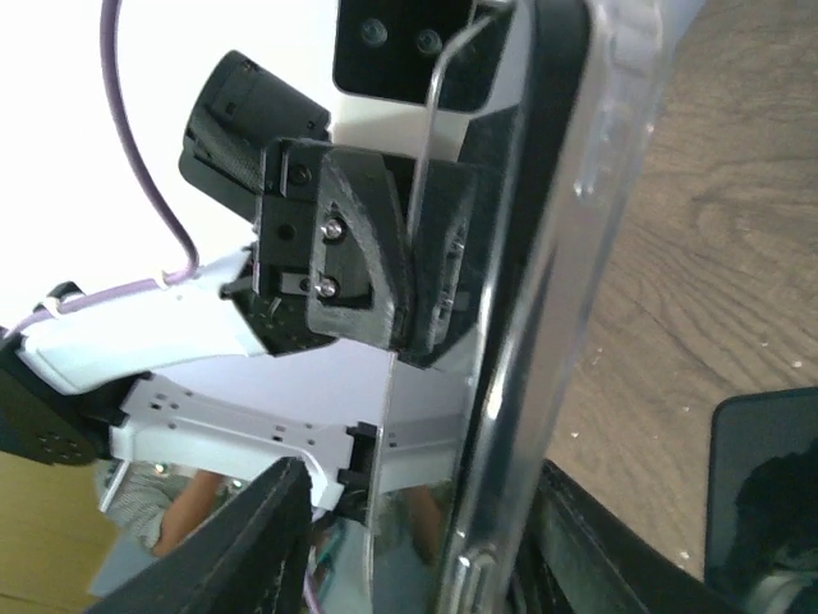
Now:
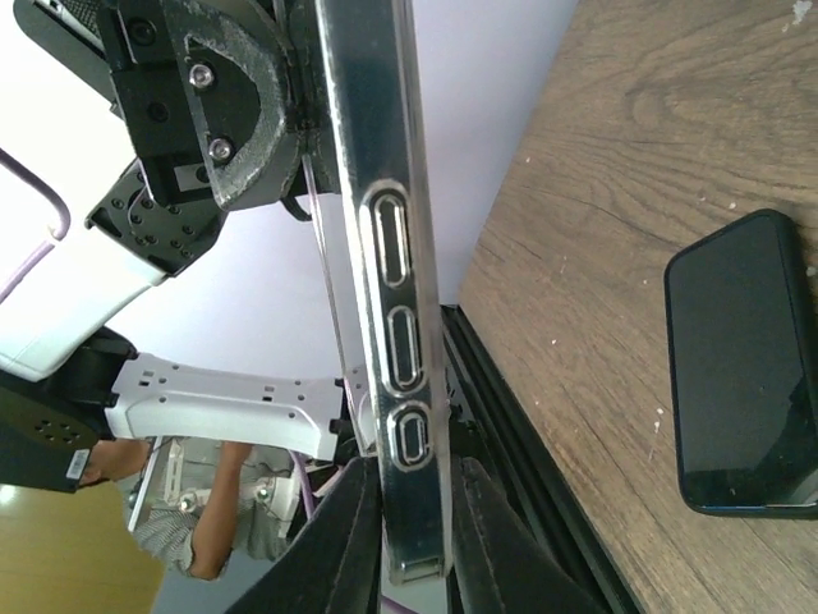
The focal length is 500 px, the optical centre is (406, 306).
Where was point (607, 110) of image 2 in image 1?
[669, 209]
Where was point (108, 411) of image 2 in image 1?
[113, 429]
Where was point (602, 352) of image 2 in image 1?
[628, 466]
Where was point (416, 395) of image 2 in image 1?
moved
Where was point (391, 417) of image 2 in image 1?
moved
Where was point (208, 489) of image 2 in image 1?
[188, 478]
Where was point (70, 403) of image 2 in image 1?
[79, 419]
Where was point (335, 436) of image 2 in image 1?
[341, 487]
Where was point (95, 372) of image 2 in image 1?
[112, 390]
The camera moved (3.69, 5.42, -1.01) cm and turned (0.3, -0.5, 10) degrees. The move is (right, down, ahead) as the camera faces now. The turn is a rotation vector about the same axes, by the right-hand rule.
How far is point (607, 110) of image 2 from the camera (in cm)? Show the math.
Same point in image 1: (669, 209)
Lens distortion: small
With the camera's turn undone = (669, 209) rotated by (-0.3, 0.5, -10) degrees = (654, 167)
Disparity in y = 167 - 110 = 57 px
Pixels from centre = 167 - 306 = -139 px
Depth = (focal length * move down - pixels from centre * move ahead) / disparity = (500 * 5.42 - (-139) * (-1.01)) / 57 = (2710 - 140.39) / 57 = 2569.61 / 57 = 45.1 cm
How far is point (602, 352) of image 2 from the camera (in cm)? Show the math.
Same point in image 1: (628, 466)
Lens distortion: small
With the camera's turn undone = (628, 466) rotated by (-0.3, 0.5, -10) degrees = (658, 428)
Disparity in y = 428 - 352 = 76 px
Pixels from centre = 428 - 306 = 122 px
Depth = (focal length * move down - pixels from centre * move ahead) / disparity = (500 * 5.42 - 122 * (-1.01)) / 76 = (2710 - (-123.22)) / 76 = 2833.22 / 76 = 37.3 cm
